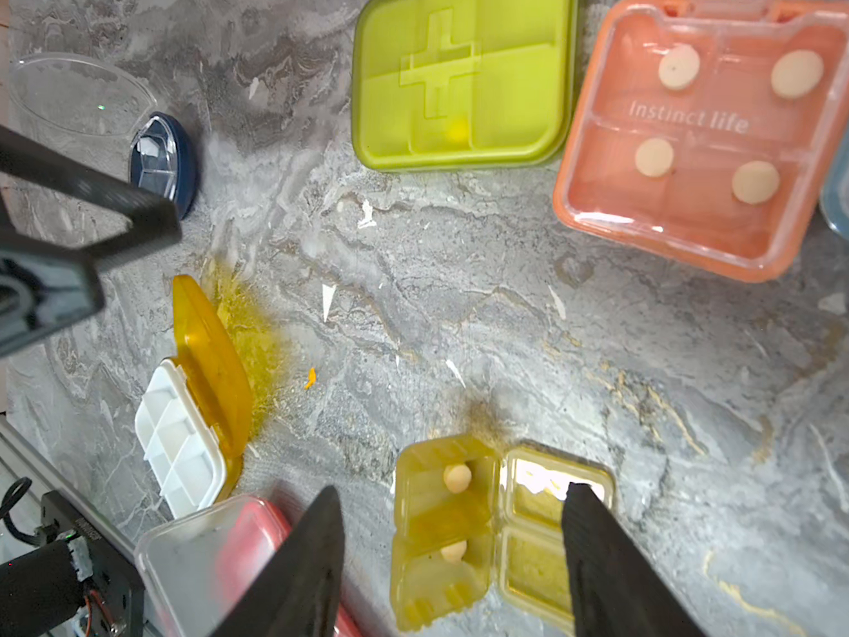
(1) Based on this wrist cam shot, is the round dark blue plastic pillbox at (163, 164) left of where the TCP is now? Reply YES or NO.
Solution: YES.
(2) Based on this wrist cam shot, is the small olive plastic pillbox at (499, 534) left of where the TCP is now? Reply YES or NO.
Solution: NO.
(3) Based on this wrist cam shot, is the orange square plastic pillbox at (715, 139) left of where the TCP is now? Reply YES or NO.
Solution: NO.
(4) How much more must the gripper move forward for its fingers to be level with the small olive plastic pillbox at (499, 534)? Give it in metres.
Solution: 0.049 meters.
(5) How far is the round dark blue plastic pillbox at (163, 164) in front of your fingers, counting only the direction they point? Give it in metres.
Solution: 0.218 meters.
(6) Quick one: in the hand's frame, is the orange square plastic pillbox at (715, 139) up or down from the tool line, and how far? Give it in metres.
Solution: 0.063 meters up.
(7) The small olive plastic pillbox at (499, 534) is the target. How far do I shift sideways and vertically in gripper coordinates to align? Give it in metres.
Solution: 0.016 meters right / 0.081 meters down.
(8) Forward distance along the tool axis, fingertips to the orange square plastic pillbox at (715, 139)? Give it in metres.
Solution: 0.064 meters.
